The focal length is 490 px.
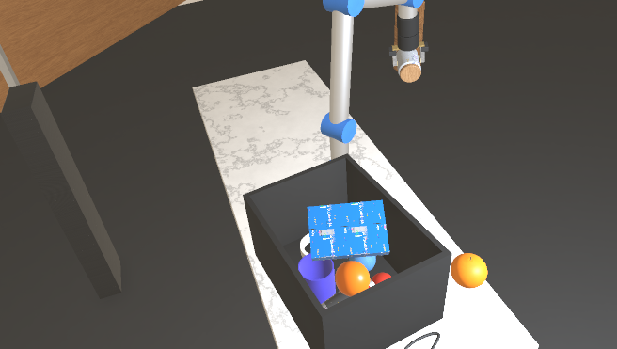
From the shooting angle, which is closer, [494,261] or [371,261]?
[371,261]

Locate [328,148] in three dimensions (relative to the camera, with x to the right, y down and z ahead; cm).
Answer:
(6.8, -9.1, 168.8)

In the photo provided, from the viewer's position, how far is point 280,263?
108.1 centimetres

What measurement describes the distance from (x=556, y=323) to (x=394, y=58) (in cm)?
114.7

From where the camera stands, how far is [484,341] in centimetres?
110.3

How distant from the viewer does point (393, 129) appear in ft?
9.56

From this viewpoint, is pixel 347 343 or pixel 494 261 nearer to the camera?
pixel 347 343

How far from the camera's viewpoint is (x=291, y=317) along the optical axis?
118.1 centimetres

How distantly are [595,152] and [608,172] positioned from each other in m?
0.16

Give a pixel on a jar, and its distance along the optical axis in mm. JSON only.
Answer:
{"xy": [408, 65], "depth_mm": 1597}

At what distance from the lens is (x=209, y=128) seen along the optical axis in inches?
72.65

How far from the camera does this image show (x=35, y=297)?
2.13 meters

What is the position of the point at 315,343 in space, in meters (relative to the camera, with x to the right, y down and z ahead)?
(0.014, 0.356, 1.049)

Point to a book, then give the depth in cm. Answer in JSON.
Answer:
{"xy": [347, 230], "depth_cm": 110.1}

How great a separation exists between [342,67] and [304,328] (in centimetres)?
68.0

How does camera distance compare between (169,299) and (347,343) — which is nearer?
(347,343)

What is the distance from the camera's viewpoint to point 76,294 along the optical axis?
2.13 m

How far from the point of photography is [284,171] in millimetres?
1608

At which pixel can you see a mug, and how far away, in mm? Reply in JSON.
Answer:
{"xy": [319, 272], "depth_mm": 1239}

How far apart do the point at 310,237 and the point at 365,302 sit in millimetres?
205
